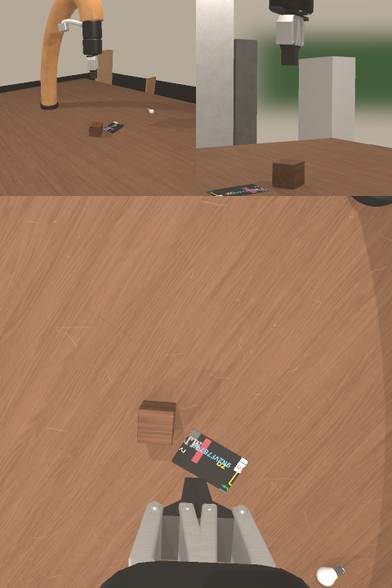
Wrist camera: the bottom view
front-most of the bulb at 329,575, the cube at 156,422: the cube
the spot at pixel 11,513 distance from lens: 15 in
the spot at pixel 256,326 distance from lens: 14 in
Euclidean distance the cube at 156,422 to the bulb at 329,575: 13 in
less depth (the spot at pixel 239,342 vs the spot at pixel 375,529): the spot at pixel 239,342
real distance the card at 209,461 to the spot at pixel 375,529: 10 in
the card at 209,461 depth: 15 in
